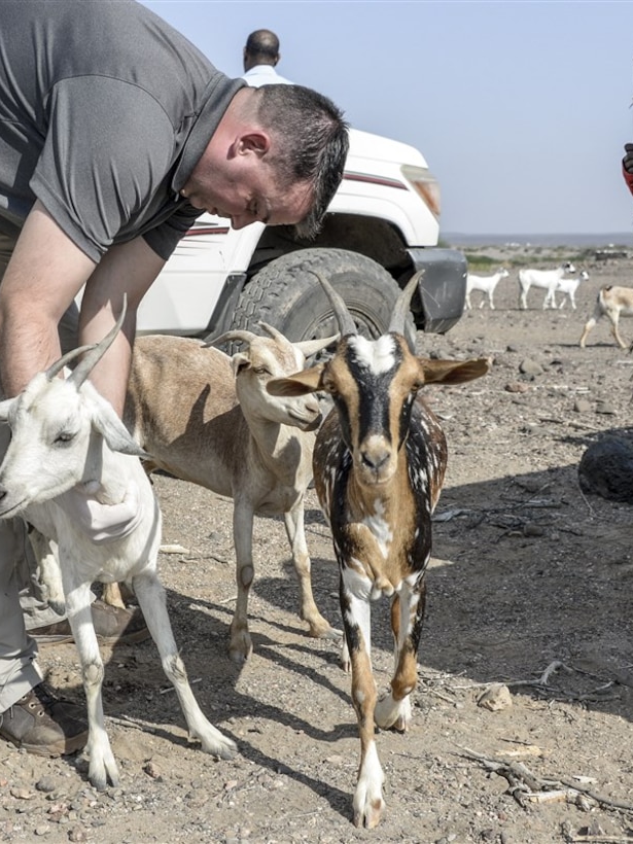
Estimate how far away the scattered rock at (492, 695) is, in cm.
422.7
